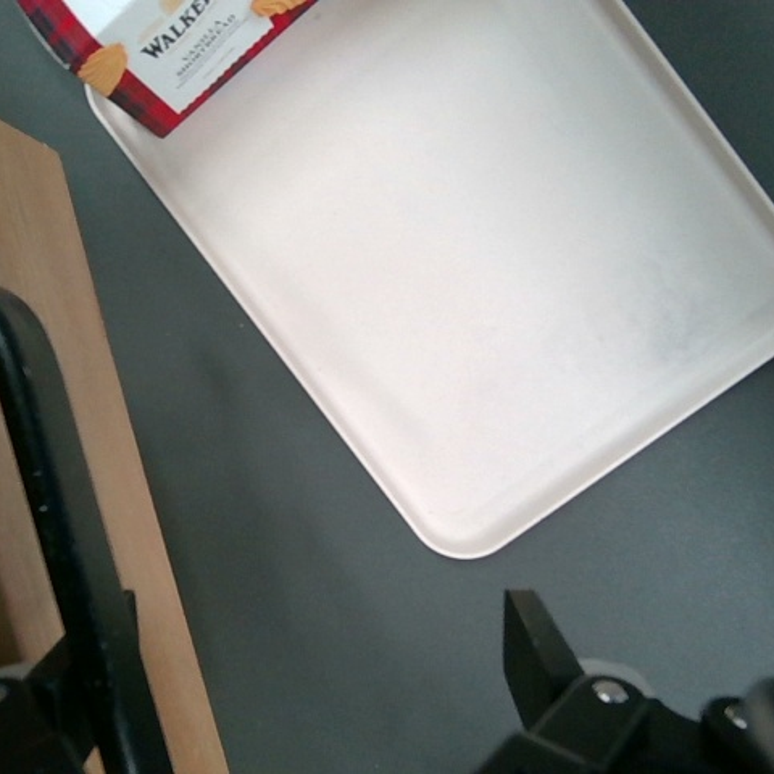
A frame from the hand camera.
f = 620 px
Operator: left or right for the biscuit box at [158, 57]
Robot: Left.
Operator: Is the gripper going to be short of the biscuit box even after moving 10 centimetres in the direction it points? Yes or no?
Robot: Yes.
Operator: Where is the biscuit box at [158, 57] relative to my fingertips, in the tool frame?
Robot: 8.9 centimetres to the left, 19.7 centimetres up, 17.8 centimetres forward.
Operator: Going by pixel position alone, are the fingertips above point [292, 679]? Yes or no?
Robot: Yes.
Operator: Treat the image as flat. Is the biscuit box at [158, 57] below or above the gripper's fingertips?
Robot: Above.
